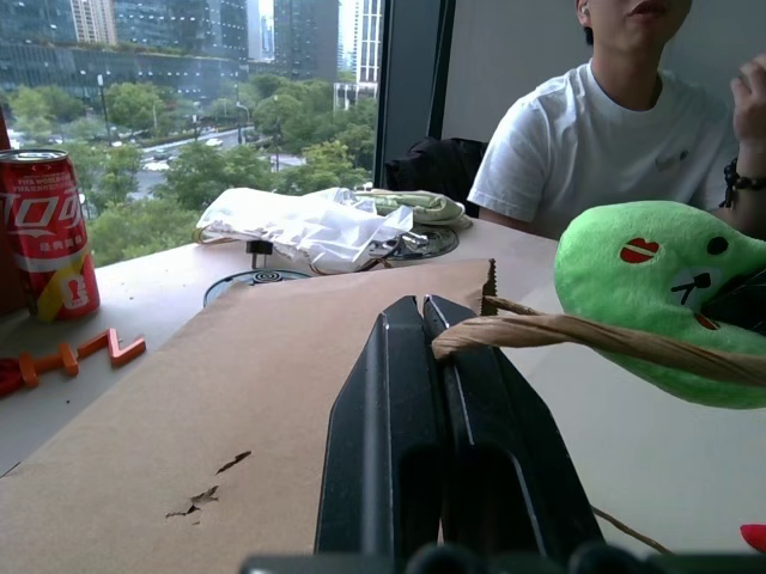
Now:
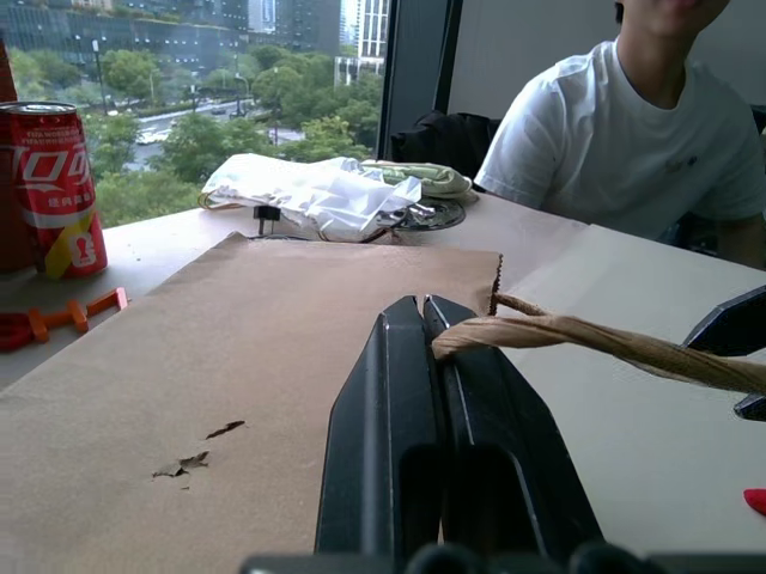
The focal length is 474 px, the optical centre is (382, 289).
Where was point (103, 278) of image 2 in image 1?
[95, 318]
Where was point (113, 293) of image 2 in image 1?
[104, 335]
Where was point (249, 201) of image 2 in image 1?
[242, 235]
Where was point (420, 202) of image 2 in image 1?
[413, 230]
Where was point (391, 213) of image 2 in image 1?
[384, 242]
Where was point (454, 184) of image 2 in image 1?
[446, 211]
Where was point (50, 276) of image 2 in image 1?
[43, 319]
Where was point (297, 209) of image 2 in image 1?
[289, 243]
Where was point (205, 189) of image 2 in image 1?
[199, 224]
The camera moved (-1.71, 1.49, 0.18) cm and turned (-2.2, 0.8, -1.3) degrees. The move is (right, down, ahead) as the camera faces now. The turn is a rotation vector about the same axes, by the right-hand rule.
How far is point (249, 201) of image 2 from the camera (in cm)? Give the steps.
Same point in image 1: (242, 235)
Lens distortion: small
Corrected for the turn = (242, 235) rotated by (2.2, -0.8, 1.3) degrees = (235, 213)
Disparity in x = 235 - 249 = -14 px
Pixels from centre = 235 - 382 = -147 px
Depth = (focal length · move right - pixels from centre · move ahead) / disparity = (474 · (-1.71) - (-147) · 0.18) / (-14) = (-810.54 - (-26.46)) / (-14) = -784.08 / (-14) = 56.0 cm
